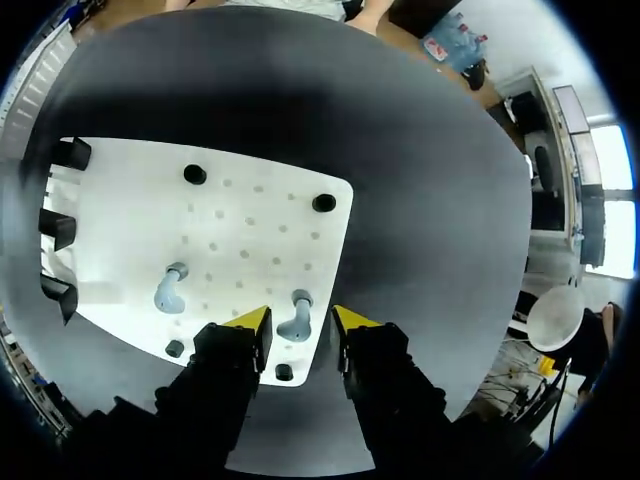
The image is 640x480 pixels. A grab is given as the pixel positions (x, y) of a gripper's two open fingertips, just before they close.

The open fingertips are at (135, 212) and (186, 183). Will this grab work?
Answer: No

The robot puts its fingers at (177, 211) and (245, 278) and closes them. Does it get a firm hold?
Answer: No

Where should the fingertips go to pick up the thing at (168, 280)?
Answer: [[149, 295], [214, 272]]

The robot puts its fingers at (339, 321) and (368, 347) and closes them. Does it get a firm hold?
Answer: No

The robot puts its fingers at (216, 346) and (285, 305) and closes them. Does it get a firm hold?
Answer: No

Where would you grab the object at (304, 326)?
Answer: [[278, 288], [313, 329]]

